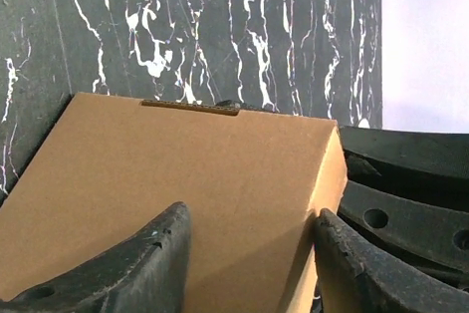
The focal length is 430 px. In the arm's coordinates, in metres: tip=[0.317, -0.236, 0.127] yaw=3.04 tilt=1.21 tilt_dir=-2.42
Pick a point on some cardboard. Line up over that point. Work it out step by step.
Cardboard: pixel (133, 156)
Going straight down, the gripper lands at: (43, 183)
Gap right in the image ≈ 0.000 m
Gap up in the image ≈ 0.016 m
Image right, in the arm's axes = (cos(yaw), sin(yaw)) = (cos(3.04), sin(3.04)) = (-0.995, 0.101)
Image up, in the arm's axes = (-sin(yaw), cos(yaw)) = (-0.101, -0.995)
Move = gap right × image right + gap up × image up = 0.000 × (-0.995, 0.101) + 0.016 × (-0.101, -0.995) = (-0.002, -0.016) m
New position = tip + move = (0.317, -0.236) + (-0.002, -0.016) = (0.315, -0.252) m
Distance to move = √((-0.002)² + (-0.016)²) = 0.016 m
Lined up before the move (within 0.02 m)? 0.016 < 0.02, so yes
